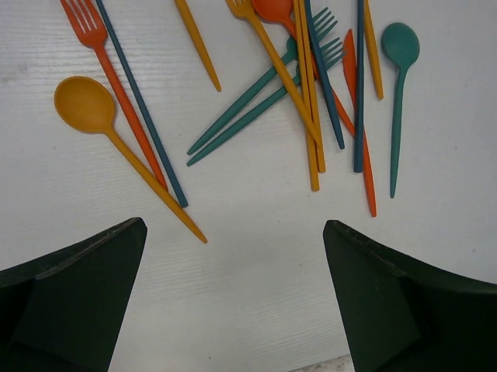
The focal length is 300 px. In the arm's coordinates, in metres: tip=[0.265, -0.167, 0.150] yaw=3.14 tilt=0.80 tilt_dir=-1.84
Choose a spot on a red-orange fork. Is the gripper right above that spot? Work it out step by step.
Red-orange fork: at (93, 31)
Where the gripper would land: (201, 192)
Error right in the image ≈ -0.083 m
Error up in the image ≈ 0.132 m
Image right, in the arm's axes = (cos(yaw), sin(yaw)) = (cos(3.14), sin(3.14)) = (-1.000, 0.002)
Image up, in the arm's axes = (-sin(yaw), cos(yaw)) = (-0.002, -1.000)
Move = error right · image right + error up · image up = -0.083 · (-1.000, 0.002) + 0.132 · (-0.002, -1.000) = (0.083, -0.132) m
Goal = tip + move = (0.265, -0.167) + (0.083, -0.132) = (0.348, -0.299) m
Distance to move = √(0.083² + (-0.132)²) = 0.156 m
Lined up (within 0.02 m)? 0.156 ≥ 0.02, so no
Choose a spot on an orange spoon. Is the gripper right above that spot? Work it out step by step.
Orange spoon: at (85, 105)
Where the gripper would land: (201, 192)
Error right in the image ≈ -0.091 m
Error up in the image ≈ 0.074 m
Image right, in the arm's axes = (cos(yaw), sin(yaw)) = (cos(3.14), sin(3.14)) = (-1.000, 0.002)
Image up, in the arm's axes = (-sin(yaw), cos(yaw)) = (-0.002, -1.000)
Move = error right · image right + error up · image up = -0.091 · (-1.000, 0.002) + 0.074 · (-0.002, -1.000) = (0.091, -0.074) m
Goal = tip + move = (0.265, -0.167) + (0.091, -0.074) = (0.356, -0.241) m
Distance to move = √(0.091² + (-0.074)²) = 0.117 m
Lined up (within 0.02 m)? 0.117 ≥ 0.02, so no
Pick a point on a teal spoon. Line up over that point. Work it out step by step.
Teal spoon: at (401, 46)
Where the gripper would land: (201, 192)
Error right in the image ≈ 0.195 m
Error up in the image ≈ 0.140 m
Image right, in the arm's axes = (cos(yaw), sin(yaw)) = (cos(3.14), sin(3.14)) = (-1.000, 0.002)
Image up, in the arm's axes = (-sin(yaw), cos(yaw)) = (-0.002, -1.000)
Move = error right · image right + error up · image up = 0.195 · (-1.000, 0.002) + 0.140 · (-0.002, -1.000) = (-0.195, -0.140) m
Goal = tip + move = (0.265, -0.167) + (-0.195, -0.140) = (0.070, -0.307) m
Distance to move = √((-0.195)² + (-0.140)²) = 0.240 m
Lined up already (within 0.02 m)? 0.240 ≥ 0.02, so no
